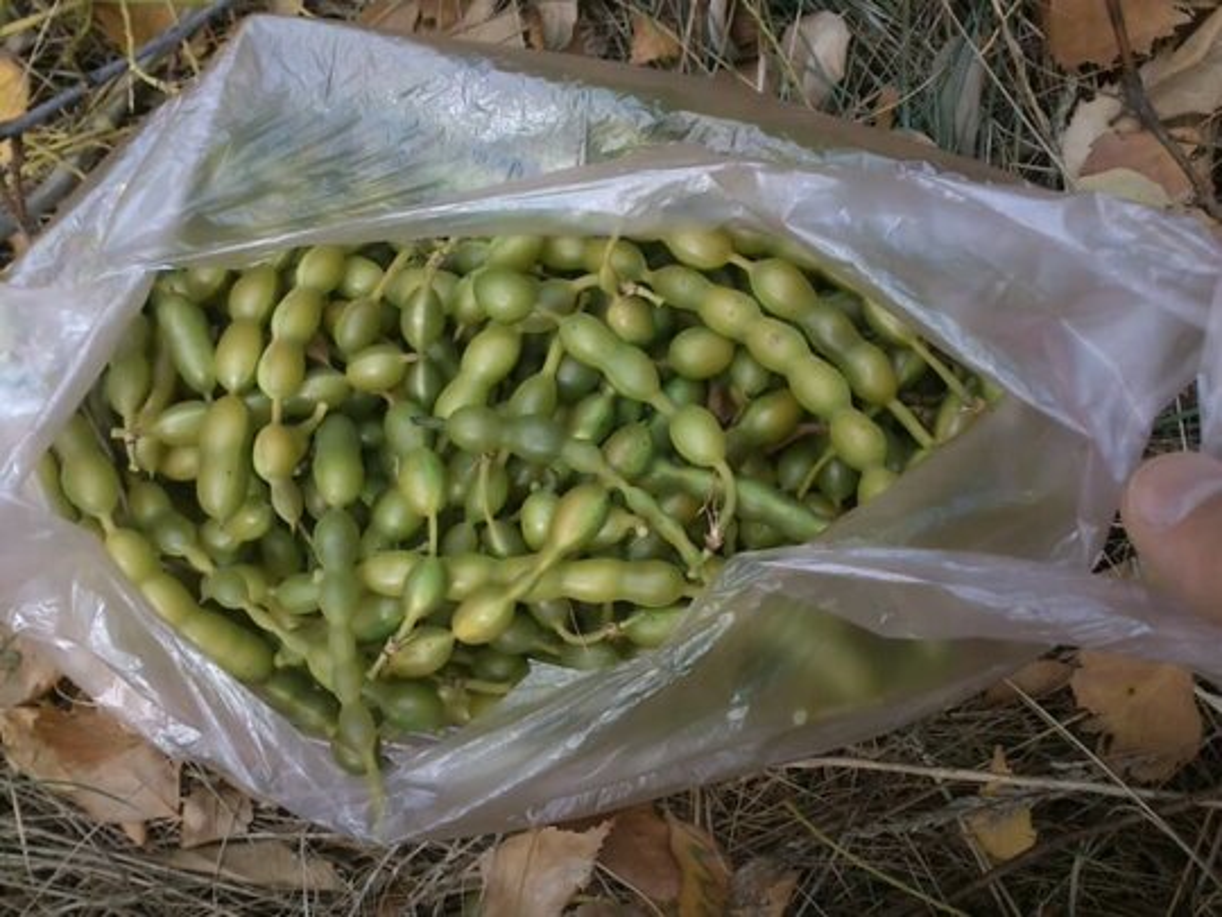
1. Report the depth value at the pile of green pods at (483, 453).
0.395 metres.
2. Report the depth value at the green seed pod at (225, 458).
0.398 metres.
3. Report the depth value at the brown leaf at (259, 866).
0.457 metres.
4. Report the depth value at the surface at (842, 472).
0.403 metres.
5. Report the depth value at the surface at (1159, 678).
0.436 metres.
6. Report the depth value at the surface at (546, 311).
0.405 metres.
